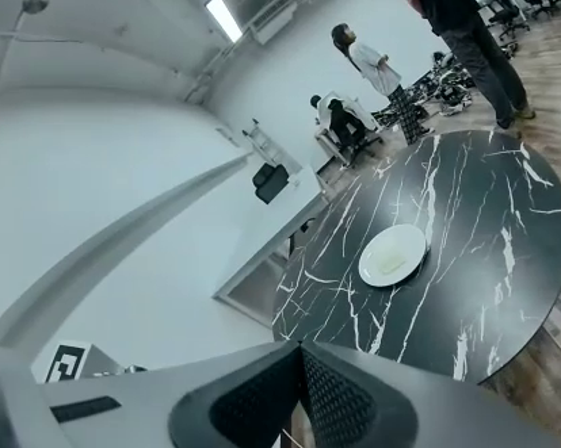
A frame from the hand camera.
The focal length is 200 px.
Operator: How far is the surface at 210,195 from where the picture was taken, in m? Answer in a sentence.
Robot: Seen from the camera, the surface at 210,195 lies at a depth of 2.23 meters.
Operator: Depth reading at the surface at 167,165, in m? Answer in a sentence.
Robot: Judging by eye, the surface at 167,165 is 1.85 meters from the camera.
Operator: distance camera the surface at 325,275
(Unit: m) Answer in a sentence.
Robot: The surface at 325,275 appears at a camera distance of 0.53 meters.
Operator: When you look at this picture and think about how far things are from the camera, which would you say is nearer, the surface at 483,180 or the surface at 350,107? Answer in a sentence.
Robot: Of the surface at 483,180 and the surface at 350,107, nearest the camera position is the surface at 483,180.
